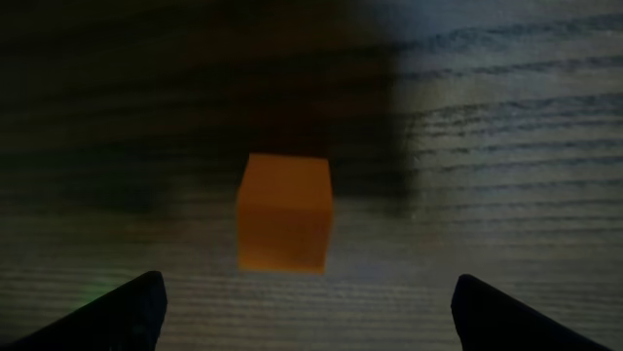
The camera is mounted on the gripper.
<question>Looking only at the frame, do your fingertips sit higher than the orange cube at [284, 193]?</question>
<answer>no</answer>
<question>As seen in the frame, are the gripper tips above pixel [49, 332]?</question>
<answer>yes</answer>
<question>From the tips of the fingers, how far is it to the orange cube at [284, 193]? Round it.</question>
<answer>0.03m</answer>
